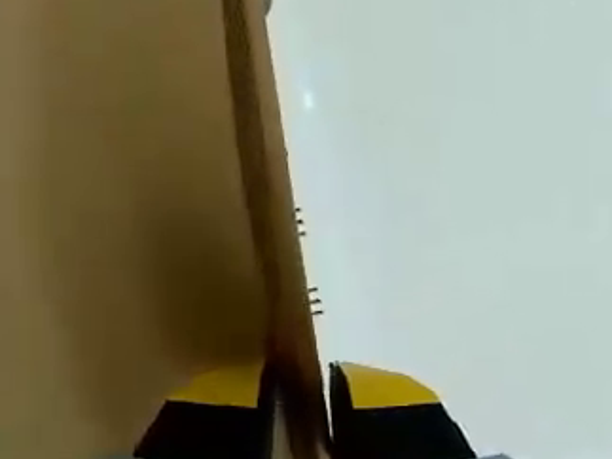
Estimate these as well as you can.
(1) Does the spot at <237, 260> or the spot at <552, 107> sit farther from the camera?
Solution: The spot at <552, 107>.
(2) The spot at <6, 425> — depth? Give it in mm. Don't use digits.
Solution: One hundred twenty-six millimetres.
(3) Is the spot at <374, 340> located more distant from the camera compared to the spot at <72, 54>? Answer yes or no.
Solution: Yes.
